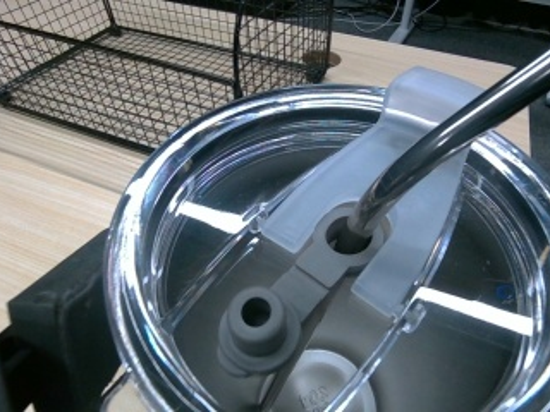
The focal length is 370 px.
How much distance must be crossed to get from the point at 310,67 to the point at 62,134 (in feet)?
0.922

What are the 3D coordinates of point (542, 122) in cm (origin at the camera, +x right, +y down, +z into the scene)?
(104.7, -32.8, 138.7)

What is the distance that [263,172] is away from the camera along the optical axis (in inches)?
3.94

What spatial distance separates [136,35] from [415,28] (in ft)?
5.958

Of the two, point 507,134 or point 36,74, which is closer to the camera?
point 507,134

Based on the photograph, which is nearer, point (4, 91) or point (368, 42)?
point (4, 91)

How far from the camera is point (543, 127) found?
136.5 centimetres

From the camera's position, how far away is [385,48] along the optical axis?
0.499 m

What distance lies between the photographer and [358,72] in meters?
0.455

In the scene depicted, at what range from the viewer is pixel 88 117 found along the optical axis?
0.399 m

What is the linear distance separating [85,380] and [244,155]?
60 mm

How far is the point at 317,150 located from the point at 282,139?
0.010 m

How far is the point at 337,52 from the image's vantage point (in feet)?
1.615

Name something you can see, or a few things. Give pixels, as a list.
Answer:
- clear lid [195,213]
- metal straw [487,110]

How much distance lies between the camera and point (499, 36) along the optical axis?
6.069 ft

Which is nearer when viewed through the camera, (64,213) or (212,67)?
(64,213)

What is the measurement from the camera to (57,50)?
501 millimetres

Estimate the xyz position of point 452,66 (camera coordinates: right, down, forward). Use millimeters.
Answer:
(229, -181, 465)
